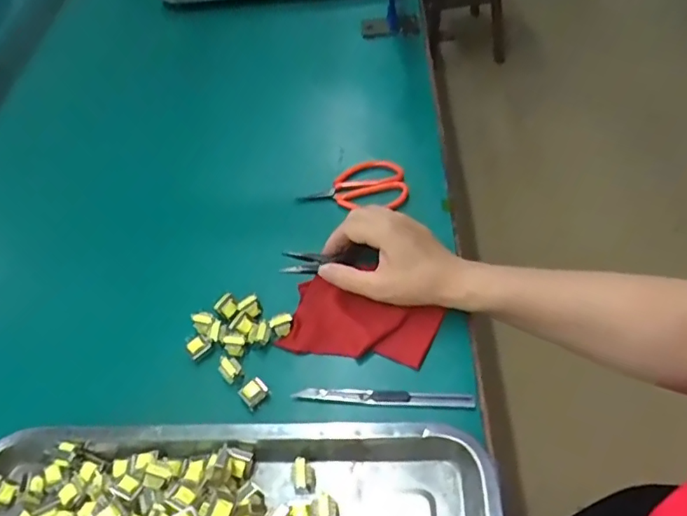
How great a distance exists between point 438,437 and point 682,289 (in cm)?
21.0

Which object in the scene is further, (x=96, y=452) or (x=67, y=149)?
(x=67, y=149)

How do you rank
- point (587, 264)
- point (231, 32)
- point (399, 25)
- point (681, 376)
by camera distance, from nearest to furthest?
point (681, 376)
point (399, 25)
point (231, 32)
point (587, 264)

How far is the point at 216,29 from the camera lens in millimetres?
834

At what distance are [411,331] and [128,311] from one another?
1.827 ft

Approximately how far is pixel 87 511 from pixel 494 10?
200.4cm

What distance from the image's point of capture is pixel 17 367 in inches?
32.20

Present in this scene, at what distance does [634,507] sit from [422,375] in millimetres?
231

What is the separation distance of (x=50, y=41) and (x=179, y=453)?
0.669 meters

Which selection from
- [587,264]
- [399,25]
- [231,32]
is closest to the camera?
[399,25]

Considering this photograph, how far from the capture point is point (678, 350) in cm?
41.0

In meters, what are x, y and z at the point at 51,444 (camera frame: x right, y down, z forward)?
(-0.222, 0.142, 0.422)

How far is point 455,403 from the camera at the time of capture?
431mm

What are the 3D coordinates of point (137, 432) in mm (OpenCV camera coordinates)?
(-155, 132, 418)

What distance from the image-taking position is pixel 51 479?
0.406 meters

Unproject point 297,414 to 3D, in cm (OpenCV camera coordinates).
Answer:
(-3.8, 12.7, 45.1)

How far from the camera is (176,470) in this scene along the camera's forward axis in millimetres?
401

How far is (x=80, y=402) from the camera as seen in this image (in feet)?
2.794

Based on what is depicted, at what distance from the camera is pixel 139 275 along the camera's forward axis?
0.850 m

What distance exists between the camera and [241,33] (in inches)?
32.31

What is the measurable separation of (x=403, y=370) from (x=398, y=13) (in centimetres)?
51.1
